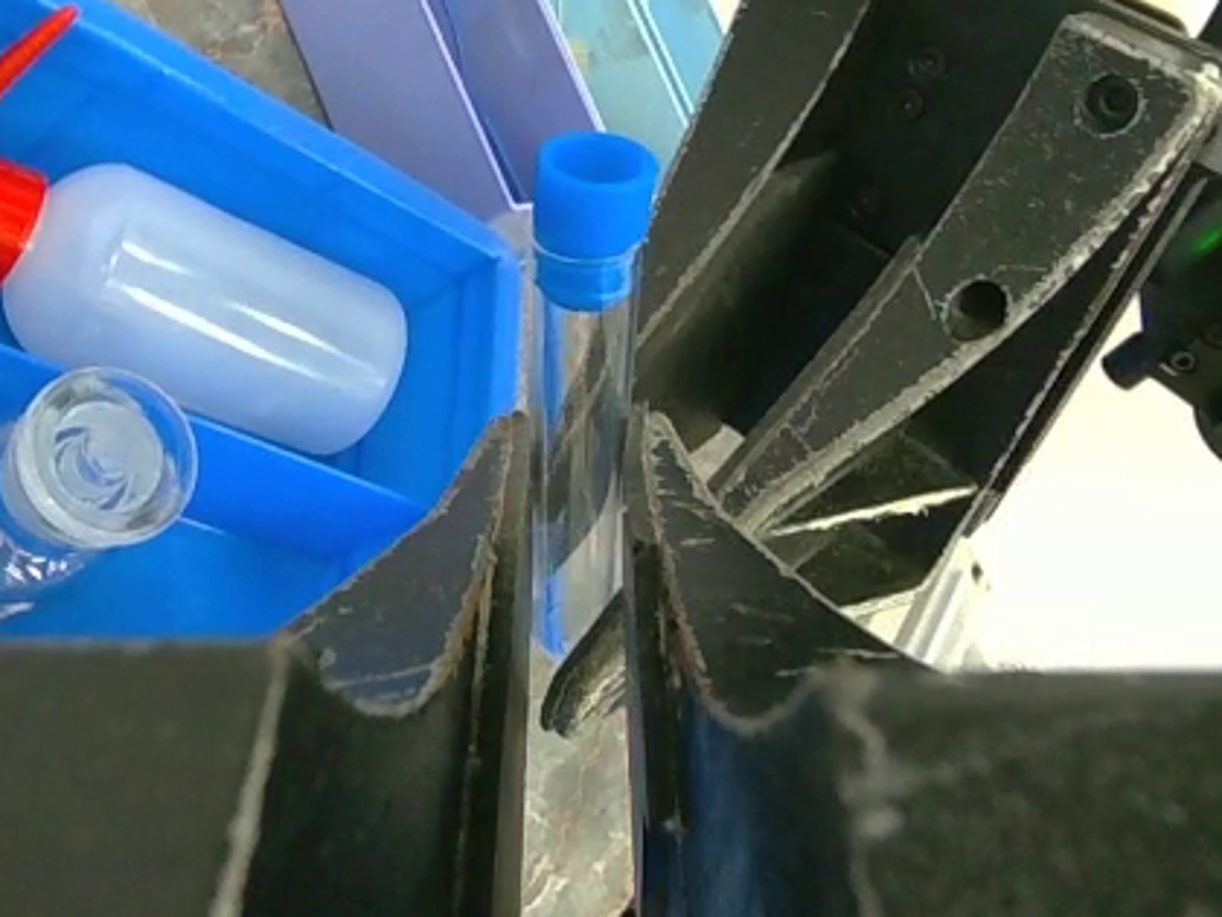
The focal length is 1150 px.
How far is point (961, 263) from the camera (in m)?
0.159
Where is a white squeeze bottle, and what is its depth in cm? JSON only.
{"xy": [123, 272], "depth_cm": 30.1}
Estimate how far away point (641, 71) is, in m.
0.537
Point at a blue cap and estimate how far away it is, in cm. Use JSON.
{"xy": [594, 181], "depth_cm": 12.0}
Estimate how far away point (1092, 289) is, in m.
0.169
